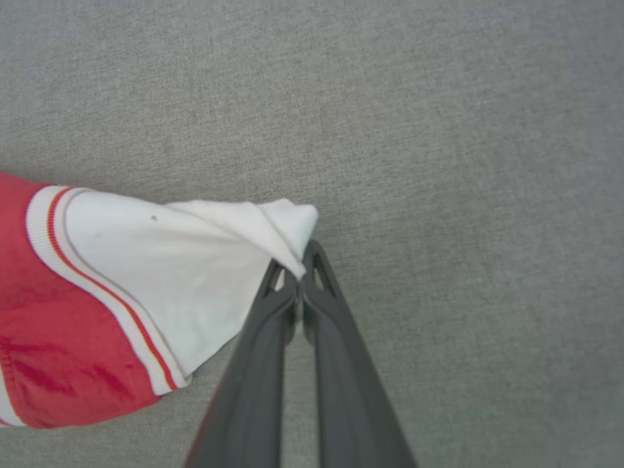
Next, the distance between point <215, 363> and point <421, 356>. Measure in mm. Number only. 96
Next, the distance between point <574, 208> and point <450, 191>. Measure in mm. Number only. 53
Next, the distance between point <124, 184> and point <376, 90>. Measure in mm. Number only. 141
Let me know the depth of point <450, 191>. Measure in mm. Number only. 147
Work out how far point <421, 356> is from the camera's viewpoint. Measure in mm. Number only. 140
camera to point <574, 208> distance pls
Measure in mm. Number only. 141
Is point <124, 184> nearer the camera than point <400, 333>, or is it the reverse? point <400, 333>
